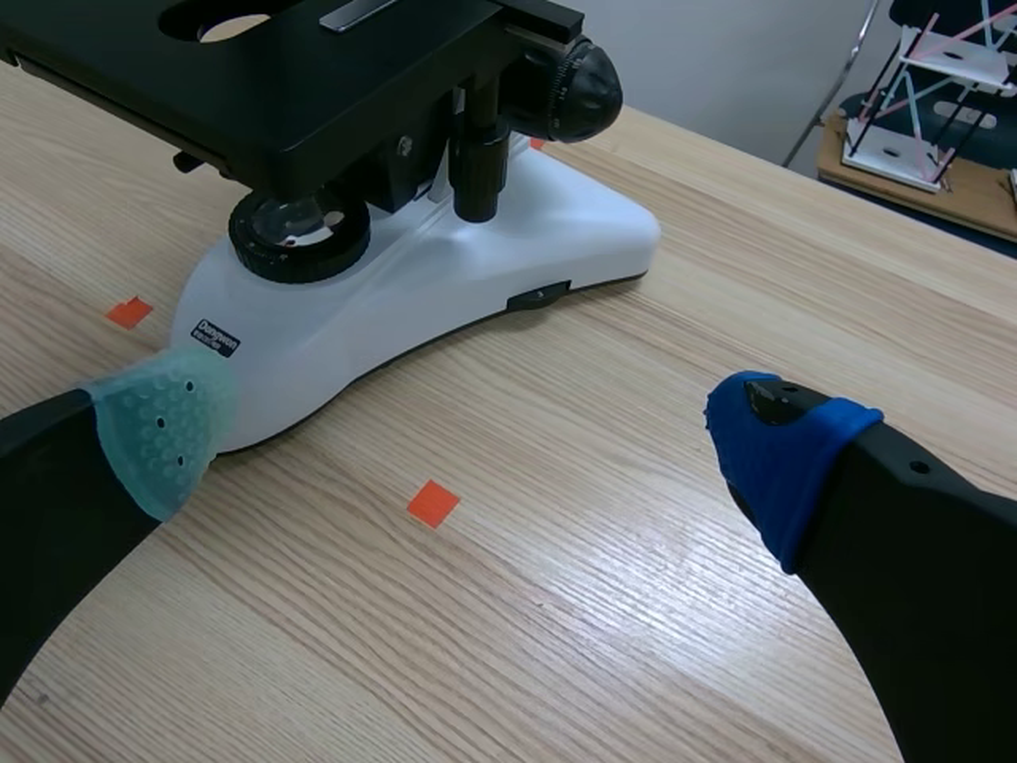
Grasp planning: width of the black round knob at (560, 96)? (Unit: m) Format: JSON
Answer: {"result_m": 0.052}
